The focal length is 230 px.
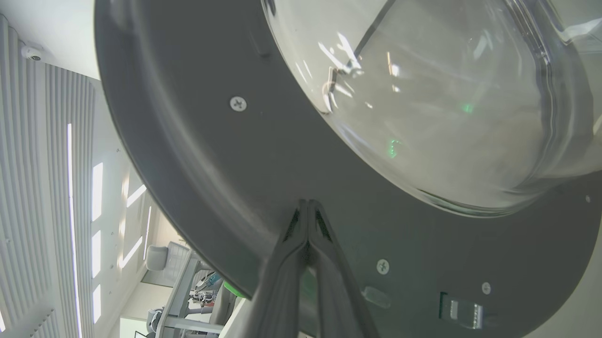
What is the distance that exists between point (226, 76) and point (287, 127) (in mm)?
36

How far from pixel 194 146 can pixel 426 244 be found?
0.397ft

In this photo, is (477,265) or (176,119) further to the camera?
(477,265)

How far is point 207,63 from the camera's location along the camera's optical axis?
0.10m

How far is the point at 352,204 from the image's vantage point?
0.11m

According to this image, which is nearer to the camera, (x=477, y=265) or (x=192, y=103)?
(x=192, y=103)

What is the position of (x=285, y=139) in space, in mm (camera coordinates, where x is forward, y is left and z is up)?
(110, 6, 14)

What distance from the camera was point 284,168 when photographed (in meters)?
0.11

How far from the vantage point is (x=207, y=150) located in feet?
0.33

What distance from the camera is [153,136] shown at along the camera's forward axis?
0.306ft

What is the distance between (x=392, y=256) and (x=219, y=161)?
0.310ft

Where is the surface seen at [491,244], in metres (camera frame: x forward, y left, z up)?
(0.124, -0.106, -0.042)

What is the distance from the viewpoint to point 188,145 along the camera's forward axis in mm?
98

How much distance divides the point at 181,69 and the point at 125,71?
0.02 metres

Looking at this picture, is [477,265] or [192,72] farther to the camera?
[477,265]

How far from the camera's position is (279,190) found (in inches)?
4.21

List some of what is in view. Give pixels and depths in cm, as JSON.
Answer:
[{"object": "washing machine door", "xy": [197, 155], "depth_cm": 9.8}]

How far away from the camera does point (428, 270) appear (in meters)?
0.12
